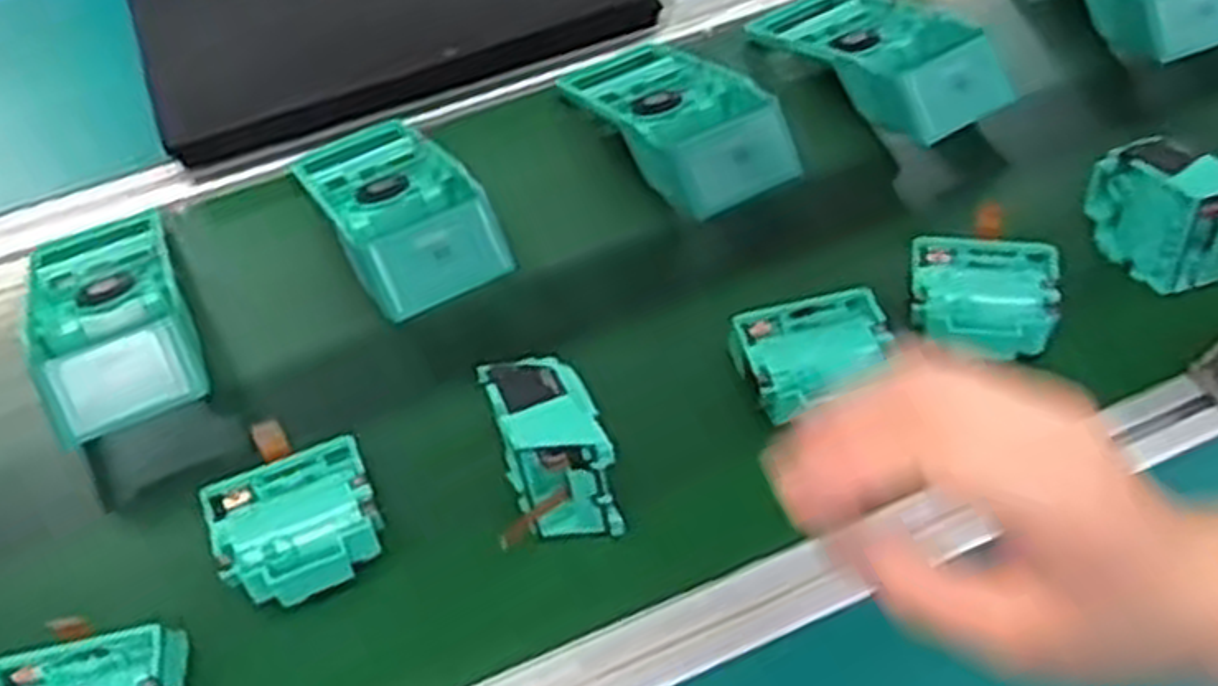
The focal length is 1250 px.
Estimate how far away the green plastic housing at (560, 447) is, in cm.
60.0
